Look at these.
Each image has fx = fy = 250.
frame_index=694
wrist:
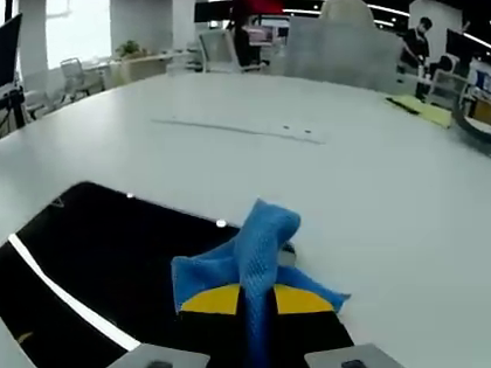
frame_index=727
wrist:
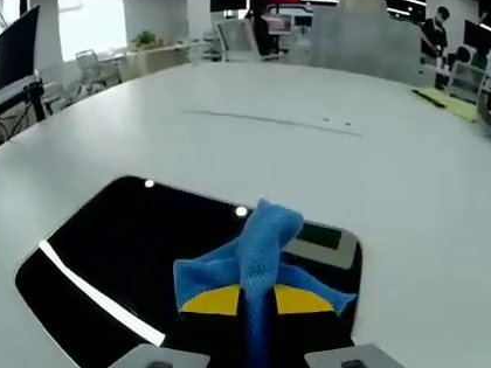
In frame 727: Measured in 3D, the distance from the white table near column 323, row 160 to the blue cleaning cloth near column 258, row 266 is 18 cm.
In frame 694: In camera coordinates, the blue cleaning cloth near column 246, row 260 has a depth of 11 cm.
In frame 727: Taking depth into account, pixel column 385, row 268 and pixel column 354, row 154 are 16 cm apart.
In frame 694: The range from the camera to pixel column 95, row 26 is 372 cm.
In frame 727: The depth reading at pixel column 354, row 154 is 27 cm.
